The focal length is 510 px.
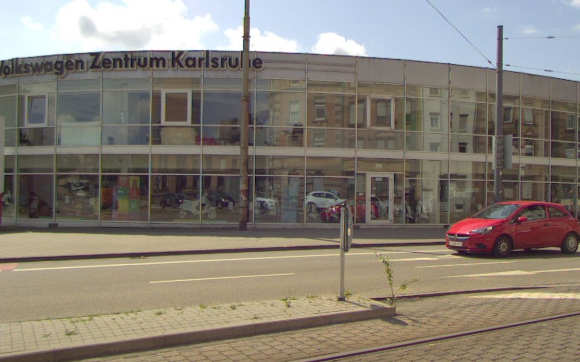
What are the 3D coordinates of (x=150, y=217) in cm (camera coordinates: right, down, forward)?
(-584, 149, 2111)

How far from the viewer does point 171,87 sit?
69.5 ft

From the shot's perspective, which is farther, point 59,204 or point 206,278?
point 59,204

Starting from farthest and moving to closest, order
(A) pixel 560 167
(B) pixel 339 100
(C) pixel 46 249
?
1. (A) pixel 560 167
2. (B) pixel 339 100
3. (C) pixel 46 249

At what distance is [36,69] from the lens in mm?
22165

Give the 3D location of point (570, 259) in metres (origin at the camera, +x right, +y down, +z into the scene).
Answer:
(6.55, 1.77, 11.91)

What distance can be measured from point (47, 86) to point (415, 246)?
1831 cm

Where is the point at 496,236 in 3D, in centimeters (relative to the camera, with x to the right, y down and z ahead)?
(552, 144, 1359)

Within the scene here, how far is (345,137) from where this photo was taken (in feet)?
71.5

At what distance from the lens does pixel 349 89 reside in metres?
23.1

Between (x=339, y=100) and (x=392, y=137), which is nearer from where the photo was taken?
(x=392, y=137)

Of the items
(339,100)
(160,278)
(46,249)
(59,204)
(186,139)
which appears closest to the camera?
(160,278)

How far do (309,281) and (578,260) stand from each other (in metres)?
6.98

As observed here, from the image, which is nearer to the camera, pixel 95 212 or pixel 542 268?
pixel 542 268

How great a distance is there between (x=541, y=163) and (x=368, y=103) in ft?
31.0

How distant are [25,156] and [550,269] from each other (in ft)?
73.8

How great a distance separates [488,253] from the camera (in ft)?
43.8

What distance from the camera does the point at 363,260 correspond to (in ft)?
39.0

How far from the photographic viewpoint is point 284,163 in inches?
883

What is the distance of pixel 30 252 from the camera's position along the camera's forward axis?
41.2ft

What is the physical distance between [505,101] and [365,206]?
8632 mm

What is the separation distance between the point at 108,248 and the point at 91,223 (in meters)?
8.27

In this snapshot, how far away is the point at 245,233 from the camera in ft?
57.6
